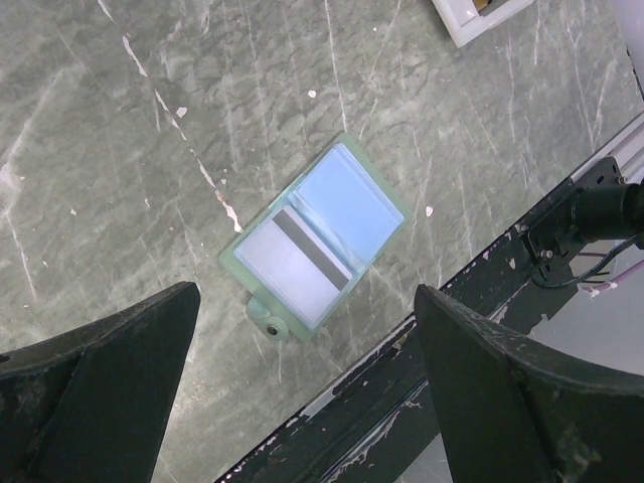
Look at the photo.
Need depth of the spot at pixel (350, 221) from the camera. [cm] A rough figure will do. Answer in JSON. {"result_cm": 34}
Need depth of the spot at pixel (408, 253) from the camera. [cm] A rough figure will do. Answer in JSON. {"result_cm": 38}
Need depth of the spot at pixel (367, 304) from the camera. [cm] A rough figure will do. Answer in JSON. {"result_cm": 36}
